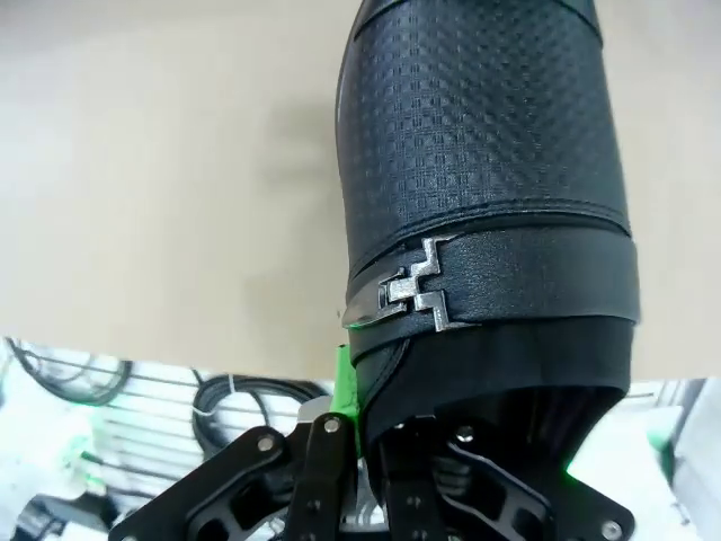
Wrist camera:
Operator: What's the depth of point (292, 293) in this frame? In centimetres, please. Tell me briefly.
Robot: 25.1 cm.
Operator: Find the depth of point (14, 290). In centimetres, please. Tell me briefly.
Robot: Close to 25.8 cm.
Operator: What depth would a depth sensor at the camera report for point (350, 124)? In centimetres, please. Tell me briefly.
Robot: Maybe 11.1 cm.
